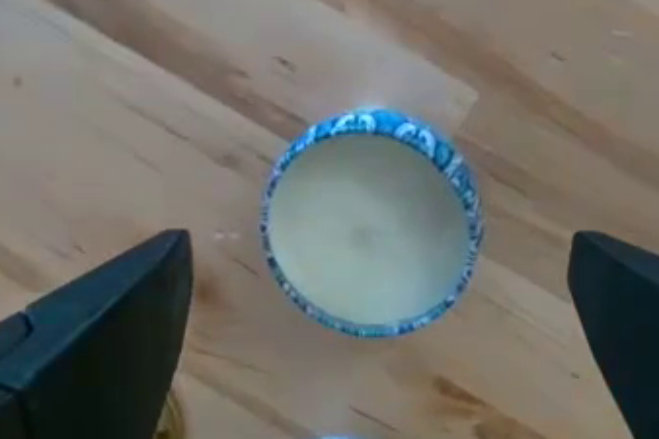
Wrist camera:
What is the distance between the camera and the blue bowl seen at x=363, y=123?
17.0 centimetres

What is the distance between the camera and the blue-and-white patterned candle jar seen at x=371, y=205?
17.3 centimetres

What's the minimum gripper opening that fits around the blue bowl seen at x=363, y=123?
6.0 centimetres

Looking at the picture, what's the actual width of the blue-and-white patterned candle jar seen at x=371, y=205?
5.9 centimetres

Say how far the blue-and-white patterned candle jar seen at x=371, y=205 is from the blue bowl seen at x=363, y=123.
2.3 centimetres

